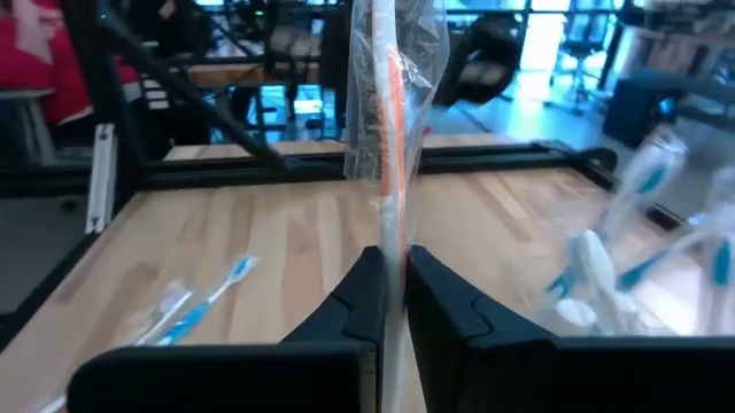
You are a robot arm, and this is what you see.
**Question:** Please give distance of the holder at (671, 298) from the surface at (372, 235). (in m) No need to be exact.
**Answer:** 0.32 m.

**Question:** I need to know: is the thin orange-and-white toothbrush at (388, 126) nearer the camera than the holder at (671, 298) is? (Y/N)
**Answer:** Y.

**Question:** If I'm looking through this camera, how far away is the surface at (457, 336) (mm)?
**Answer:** 63 mm.

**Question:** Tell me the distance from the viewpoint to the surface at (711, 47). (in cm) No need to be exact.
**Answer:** 272 cm.

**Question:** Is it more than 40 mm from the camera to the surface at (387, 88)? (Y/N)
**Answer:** Y.

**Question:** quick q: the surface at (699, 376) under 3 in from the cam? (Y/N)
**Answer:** Y.

